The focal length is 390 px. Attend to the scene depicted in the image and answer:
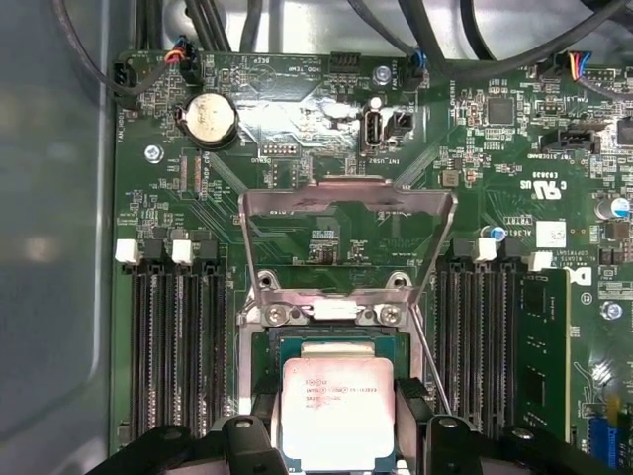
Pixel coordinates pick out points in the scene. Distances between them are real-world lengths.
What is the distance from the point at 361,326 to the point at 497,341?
57mm

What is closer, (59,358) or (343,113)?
(59,358)

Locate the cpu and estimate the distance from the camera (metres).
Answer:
(337,397), 0.146 metres

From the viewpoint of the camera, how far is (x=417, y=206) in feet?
0.544

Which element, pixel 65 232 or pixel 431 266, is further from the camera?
pixel 431 266

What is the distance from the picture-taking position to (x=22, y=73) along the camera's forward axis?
0.361 feet

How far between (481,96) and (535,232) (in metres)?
0.063

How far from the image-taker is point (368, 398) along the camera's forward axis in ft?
0.480

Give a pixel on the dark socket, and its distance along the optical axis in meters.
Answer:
(274, 348), 0.158 meters

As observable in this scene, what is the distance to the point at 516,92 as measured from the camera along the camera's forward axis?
169mm

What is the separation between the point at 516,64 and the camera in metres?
0.162

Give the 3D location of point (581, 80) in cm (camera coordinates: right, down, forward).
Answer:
(10.4, -6.4, 15.2)

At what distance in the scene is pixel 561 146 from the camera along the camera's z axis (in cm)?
16.3

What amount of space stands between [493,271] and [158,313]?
137 mm

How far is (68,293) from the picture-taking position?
135 mm

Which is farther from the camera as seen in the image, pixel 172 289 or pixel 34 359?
pixel 172 289

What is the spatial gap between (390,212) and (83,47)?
12.6 centimetres

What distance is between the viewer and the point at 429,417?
0.368 ft

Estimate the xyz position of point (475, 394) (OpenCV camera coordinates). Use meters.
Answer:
(0.066, 0.064, 0.163)
